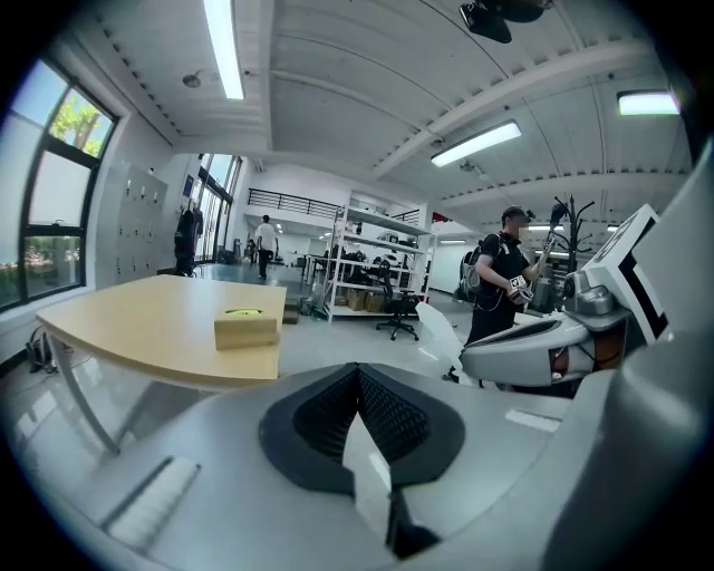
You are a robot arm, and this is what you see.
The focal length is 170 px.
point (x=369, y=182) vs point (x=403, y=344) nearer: point (x=403, y=344)
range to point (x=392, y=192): 3.1 m
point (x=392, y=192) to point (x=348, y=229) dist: 1.5 m
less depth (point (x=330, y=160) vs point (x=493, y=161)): point (x=493, y=161)
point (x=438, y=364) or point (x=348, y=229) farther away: point (x=348, y=229)
